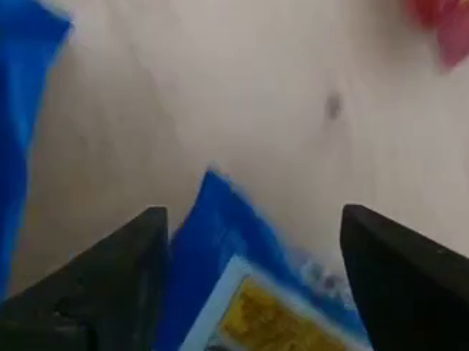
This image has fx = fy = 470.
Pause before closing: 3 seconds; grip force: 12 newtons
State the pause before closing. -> 3 seconds
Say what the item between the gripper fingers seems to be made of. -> It seems to be made of thin, shiny plastic.
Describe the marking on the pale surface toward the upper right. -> It is a small, dark, blurry spot.
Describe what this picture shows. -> A blurry close-up shows two dark gripper fingers over a pale surface, with shiny blue items at the left and bottom and something red and pink in the top right corner.
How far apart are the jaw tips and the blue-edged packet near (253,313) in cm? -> 2.2 centimetres
